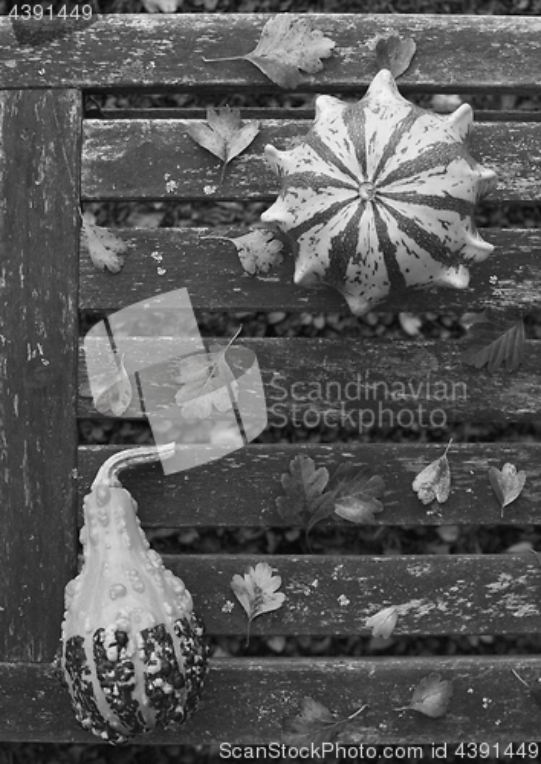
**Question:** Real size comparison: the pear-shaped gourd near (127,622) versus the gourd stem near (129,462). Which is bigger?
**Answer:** Probably the pear-shaped gourd.

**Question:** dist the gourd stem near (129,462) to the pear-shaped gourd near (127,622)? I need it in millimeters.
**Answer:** Somewhere around 95 millimetres.

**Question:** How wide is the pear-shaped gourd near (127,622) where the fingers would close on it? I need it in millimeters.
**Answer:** About 72 millimetres across.

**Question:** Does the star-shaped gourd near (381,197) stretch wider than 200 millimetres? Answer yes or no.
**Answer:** no

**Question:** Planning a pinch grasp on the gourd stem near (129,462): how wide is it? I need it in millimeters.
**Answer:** 10 millimetres

